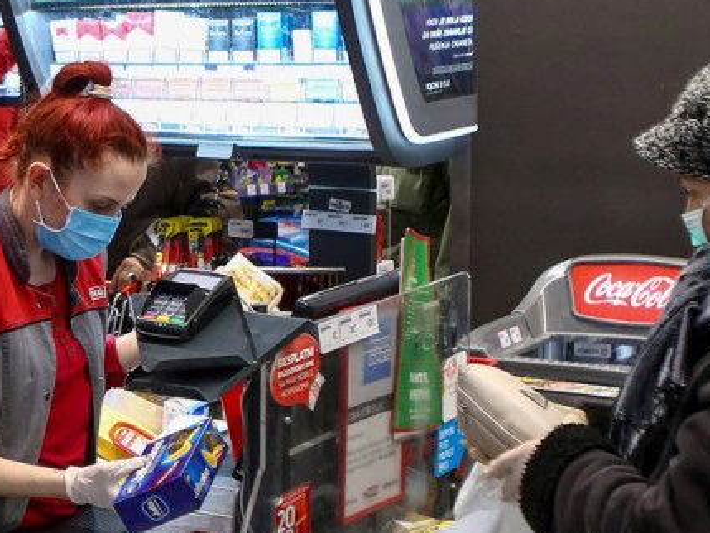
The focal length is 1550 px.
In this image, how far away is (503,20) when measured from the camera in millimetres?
3953

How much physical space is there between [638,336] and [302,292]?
850 millimetres

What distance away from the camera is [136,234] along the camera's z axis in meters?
4.53

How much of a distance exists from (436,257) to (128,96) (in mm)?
1078

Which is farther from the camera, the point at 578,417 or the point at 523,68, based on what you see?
the point at 523,68

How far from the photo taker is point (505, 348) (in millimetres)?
3319

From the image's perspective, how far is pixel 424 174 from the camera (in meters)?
4.96

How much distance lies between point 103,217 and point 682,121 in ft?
3.34

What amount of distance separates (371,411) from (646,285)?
4.18 ft

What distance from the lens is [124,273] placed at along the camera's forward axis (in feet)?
13.2

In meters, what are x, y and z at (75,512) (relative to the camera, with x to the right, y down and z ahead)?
(-0.46, 0.41, 2.58)

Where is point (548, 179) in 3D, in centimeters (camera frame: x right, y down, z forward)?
(50, -22, 396)

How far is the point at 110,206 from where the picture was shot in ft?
8.21

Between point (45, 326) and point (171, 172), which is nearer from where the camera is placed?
point (45, 326)

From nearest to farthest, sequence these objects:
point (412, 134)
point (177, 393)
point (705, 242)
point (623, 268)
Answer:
point (705, 242), point (177, 393), point (623, 268), point (412, 134)

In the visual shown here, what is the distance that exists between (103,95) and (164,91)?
82.9 inches

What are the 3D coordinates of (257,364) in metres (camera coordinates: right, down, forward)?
(-0.13, 0.13, 2.04)

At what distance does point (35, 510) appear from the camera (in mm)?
2514

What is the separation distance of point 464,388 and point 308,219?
234 cm

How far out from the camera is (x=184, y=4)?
4.63 metres

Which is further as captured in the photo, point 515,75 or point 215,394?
point 515,75

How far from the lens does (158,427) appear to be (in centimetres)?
269

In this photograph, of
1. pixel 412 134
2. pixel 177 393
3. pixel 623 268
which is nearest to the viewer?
pixel 177 393
